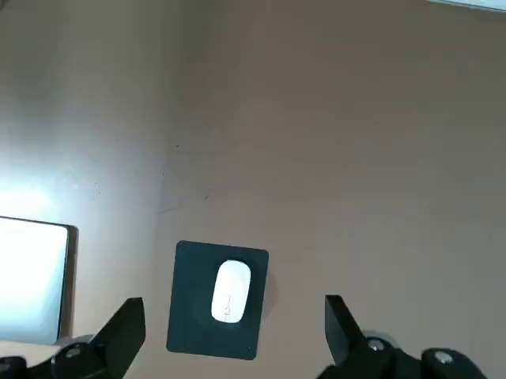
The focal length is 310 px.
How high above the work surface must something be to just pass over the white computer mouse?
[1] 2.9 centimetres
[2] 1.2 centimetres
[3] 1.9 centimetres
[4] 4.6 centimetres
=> 1
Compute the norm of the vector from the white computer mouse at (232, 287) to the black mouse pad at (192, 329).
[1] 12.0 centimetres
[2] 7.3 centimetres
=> 1
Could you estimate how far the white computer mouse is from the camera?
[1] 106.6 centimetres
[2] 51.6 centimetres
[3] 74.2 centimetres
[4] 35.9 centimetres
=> 2
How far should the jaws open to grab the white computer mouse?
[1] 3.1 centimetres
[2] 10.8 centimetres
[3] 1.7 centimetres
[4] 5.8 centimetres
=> 4
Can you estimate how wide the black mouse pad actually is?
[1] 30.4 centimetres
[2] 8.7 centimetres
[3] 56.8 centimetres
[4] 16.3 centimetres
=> 4
